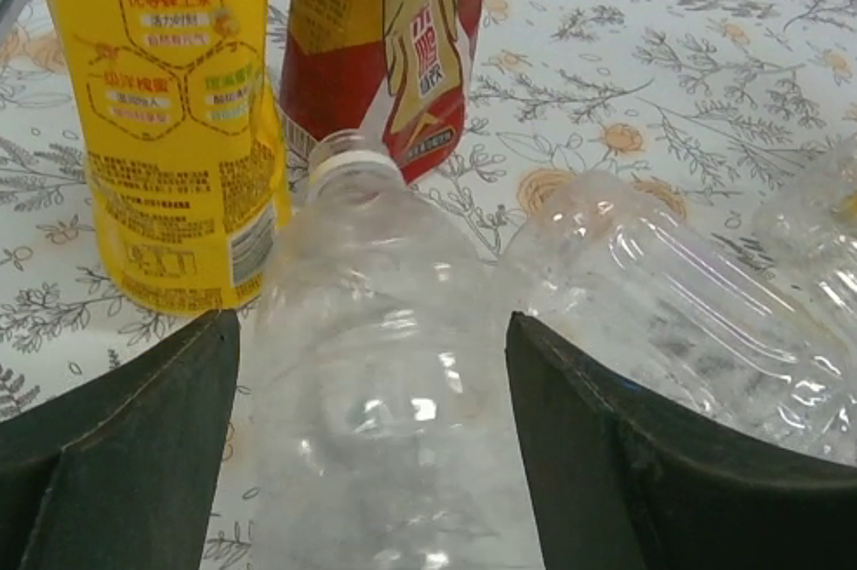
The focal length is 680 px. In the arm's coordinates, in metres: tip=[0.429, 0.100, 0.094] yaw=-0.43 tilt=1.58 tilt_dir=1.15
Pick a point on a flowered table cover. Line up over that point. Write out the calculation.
Flowered table cover: at (689, 70)
Going straight down, the gripper lands at: (343, 459)
Offset right in the picture ≈ 0.169 m
Offset up in the picture ≈ 0.215 m
Picture right, in the arm's axes = (cos(yaw), sin(yaw)) = (cos(-0.43), sin(-0.43)) = (0.909, -0.417)
Picture up, in the arm's axes = (-sin(yaw), cos(yaw)) = (0.417, 0.909)
Move = offset right · picture right + offset up · picture up = 0.169 · (0.909, -0.417) + 0.215 · (0.417, 0.909) = (0.243, 0.125) m
New position = tip + move = (0.429, 0.100) + (0.243, 0.125) = (0.672, 0.225) m
Length of the move = √(0.243² + 0.125²) = 0.273 m
Lined up already (within 0.02 m)? 0.273 ≥ 0.02, so no
